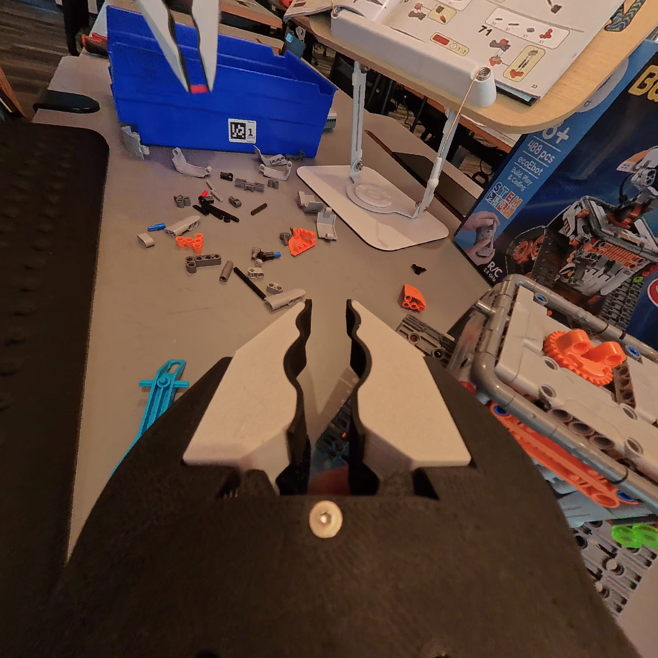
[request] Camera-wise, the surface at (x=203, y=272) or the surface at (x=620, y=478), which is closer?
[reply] the surface at (x=620, y=478)
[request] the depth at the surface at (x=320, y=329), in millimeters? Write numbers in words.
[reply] two hundred fifty-one millimetres
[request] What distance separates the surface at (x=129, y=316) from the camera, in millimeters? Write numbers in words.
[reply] two hundred thirteen millimetres
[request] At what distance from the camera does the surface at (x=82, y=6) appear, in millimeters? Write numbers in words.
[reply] one thousand four hundred nine millimetres
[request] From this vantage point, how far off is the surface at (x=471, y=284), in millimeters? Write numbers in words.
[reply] three hundred fifty-seven millimetres
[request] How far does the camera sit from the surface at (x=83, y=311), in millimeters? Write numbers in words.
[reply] one hundred ninety-eight millimetres
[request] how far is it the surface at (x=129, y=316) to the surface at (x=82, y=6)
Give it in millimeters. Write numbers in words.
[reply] two thousand three hundred nine millimetres
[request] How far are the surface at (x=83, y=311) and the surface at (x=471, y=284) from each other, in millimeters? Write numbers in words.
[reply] three hundred ninety-six millimetres
